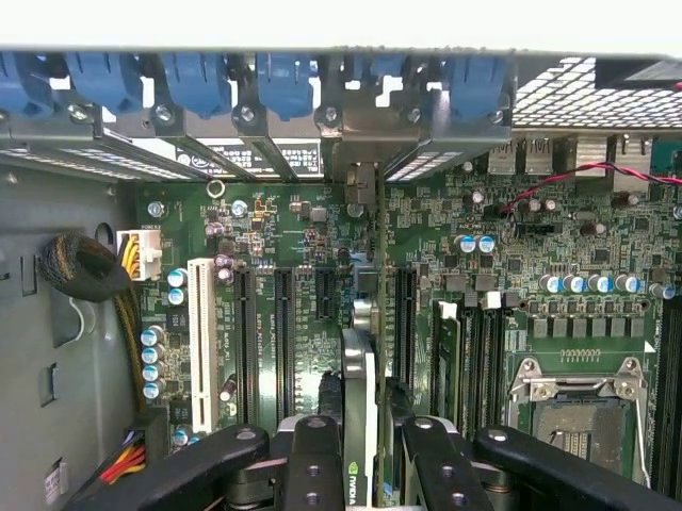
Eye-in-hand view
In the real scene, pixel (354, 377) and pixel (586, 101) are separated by one hundred twenty-one millimetres, point to point.
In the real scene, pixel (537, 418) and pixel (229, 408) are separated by one hundred sixty-four millimetres, point to point.
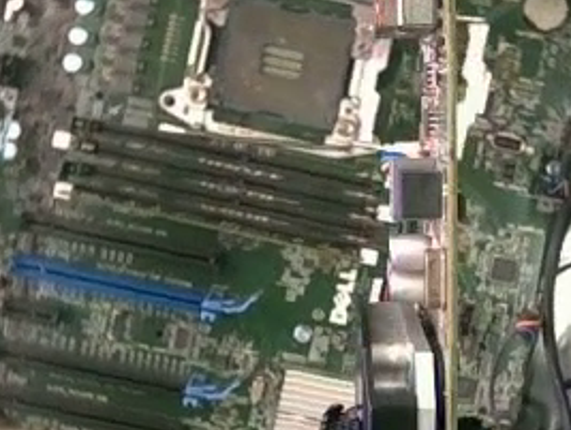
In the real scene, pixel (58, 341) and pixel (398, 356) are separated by two hundred ninety-four millimetres, point to point.
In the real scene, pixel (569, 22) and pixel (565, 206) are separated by eighty-six millimetres, point to point.
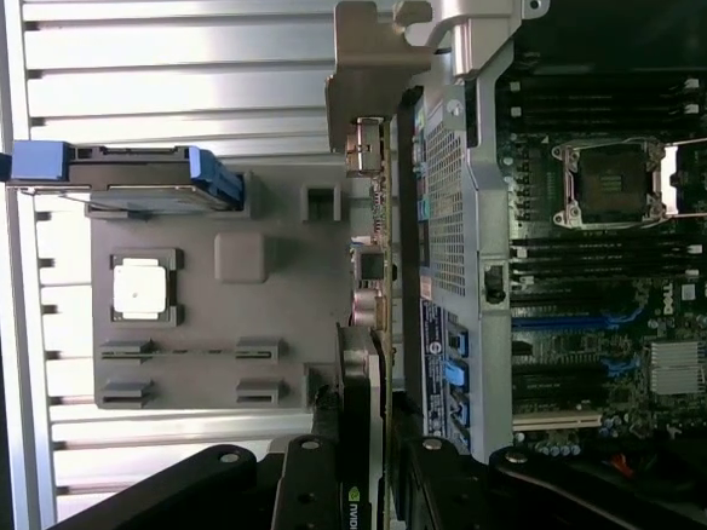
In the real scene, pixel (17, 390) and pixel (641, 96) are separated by five hundred eighty-eight millimetres, point to point.
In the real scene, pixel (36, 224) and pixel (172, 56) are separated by one hundred eighty-six millimetres, point to point.
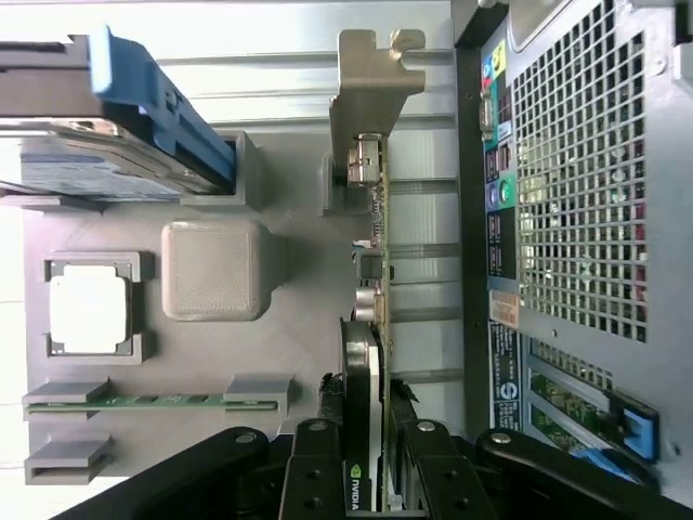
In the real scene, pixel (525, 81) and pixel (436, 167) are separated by seventy-eight millimetres, point to point.
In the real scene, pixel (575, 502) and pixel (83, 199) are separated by two hundred fifty-eight millimetres, point to point.
